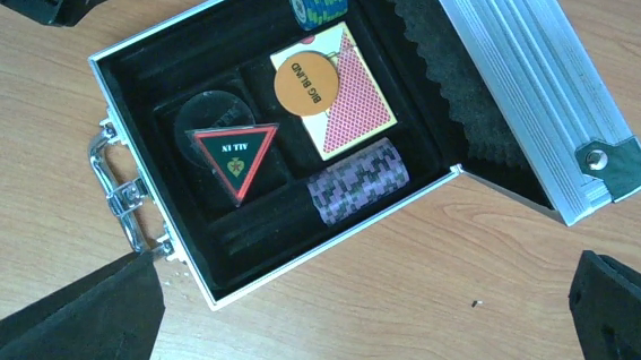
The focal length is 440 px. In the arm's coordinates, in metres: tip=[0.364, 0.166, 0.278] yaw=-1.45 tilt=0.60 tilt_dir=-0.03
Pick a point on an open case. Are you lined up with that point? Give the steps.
Open case: at (503, 1)
Spot straight below the gripper: (335, 211)
Error right in the image ≈ 0.042 m
Error up in the image ≈ 0.073 m
Image right, in the arm's axes = (cos(yaw), sin(yaw)) = (cos(-1.45), sin(-1.45)) = (0.121, -0.993)
Image up, in the arm's axes = (-sin(yaw), cos(yaw)) = (0.993, 0.121)
Move = error right · image right + error up · image up = 0.042 · (0.121, -0.993) + 0.073 · (0.993, 0.121) = (0.078, -0.033) m
New position = tip + move = (0.364, 0.166) + (0.078, -0.033) = (0.442, 0.133) m
Distance to move = √(0.078² + (-0.033)²) = 0.085 m
Lined up (within 0.02 m)? 0.085 ≥ 0.02, so no
